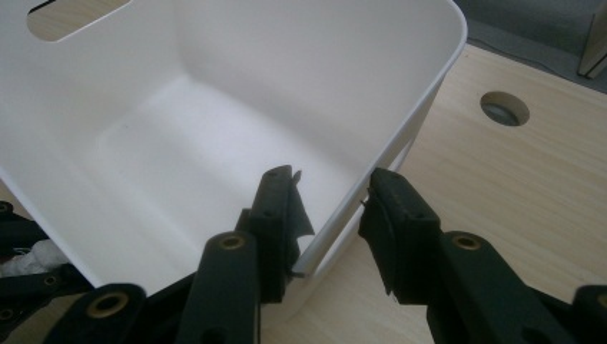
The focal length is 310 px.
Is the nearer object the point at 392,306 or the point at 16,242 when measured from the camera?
the point at 16,242

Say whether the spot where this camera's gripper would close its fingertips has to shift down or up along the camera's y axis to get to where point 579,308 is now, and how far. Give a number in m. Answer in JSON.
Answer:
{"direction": "down", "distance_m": 0.019}

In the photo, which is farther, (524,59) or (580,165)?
(524,59)

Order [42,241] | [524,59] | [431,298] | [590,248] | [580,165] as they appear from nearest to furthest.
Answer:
1. [431,298]
2. [42,241]
3. [590,248]
4. [580,165]
5. [524,59]

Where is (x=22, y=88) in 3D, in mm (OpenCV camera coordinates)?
(-213, -64, 235)

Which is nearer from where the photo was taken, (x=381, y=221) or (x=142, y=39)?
(x=381, y=221)

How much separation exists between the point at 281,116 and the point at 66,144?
0.19 meters

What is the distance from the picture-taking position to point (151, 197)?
253 mm

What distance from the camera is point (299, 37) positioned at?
24.7 centimetres

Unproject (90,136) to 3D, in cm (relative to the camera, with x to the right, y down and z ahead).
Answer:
(-19.1, -3.2, 27.9)

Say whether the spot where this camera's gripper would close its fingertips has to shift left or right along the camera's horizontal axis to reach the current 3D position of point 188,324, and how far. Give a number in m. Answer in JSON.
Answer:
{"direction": "left", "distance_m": 0.027}

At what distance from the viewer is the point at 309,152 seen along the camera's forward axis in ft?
0.91

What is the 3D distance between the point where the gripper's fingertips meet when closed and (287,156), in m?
0.17

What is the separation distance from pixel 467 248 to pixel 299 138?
0.23m

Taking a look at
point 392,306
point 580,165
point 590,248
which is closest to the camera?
point 392,306

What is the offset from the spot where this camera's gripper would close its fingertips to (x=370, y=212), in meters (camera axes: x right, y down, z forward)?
(0.011, 0.006, -0.020)

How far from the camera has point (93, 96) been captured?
10.91 inches

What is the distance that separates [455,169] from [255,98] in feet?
0.65

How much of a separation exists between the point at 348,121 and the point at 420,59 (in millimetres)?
80

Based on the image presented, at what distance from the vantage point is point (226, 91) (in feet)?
1.02

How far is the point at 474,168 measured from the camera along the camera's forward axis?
281mm

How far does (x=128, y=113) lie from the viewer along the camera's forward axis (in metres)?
0.30

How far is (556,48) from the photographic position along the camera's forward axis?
1.35 meters

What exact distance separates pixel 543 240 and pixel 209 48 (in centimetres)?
34.0

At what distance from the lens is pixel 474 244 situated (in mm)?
68

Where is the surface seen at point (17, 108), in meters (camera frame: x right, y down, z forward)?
(-0.214, -0.048, 0.232)

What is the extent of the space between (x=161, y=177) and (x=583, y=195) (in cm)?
36.4
